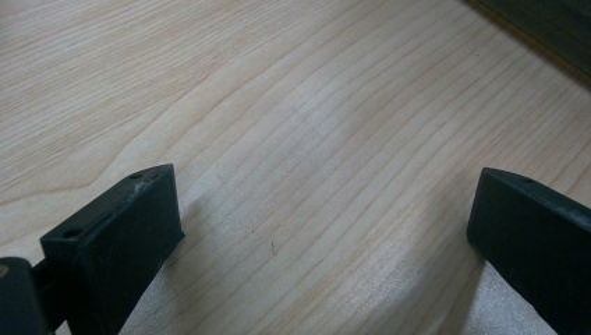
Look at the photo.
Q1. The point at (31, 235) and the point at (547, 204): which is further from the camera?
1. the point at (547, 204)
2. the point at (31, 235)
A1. 2. the point at (31, 235)

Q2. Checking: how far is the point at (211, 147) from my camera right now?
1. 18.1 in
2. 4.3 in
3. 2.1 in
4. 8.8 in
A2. 2. 4.3 in

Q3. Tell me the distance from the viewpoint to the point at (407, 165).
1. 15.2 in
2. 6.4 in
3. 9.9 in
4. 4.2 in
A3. 4. 4.2 in

